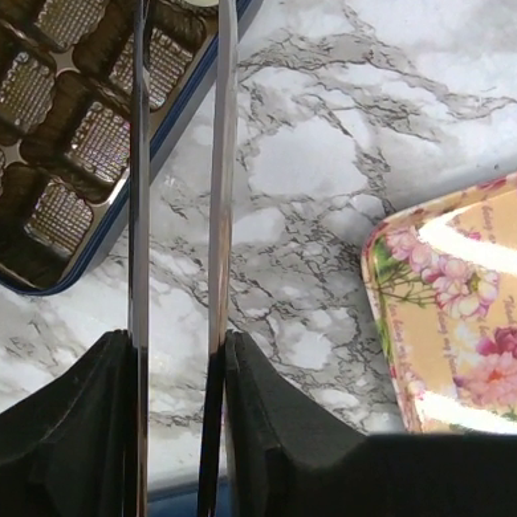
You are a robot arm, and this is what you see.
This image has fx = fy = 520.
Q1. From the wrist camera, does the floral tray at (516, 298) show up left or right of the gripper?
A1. right

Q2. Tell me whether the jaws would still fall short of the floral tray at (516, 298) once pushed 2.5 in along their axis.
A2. yes

